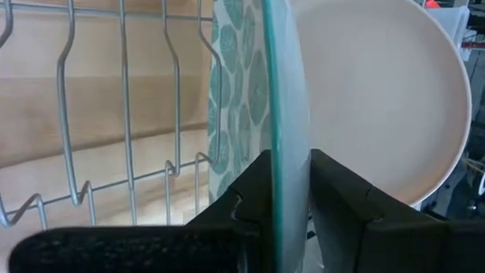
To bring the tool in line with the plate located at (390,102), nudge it right.
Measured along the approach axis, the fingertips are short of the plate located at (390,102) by 11.1 cm.
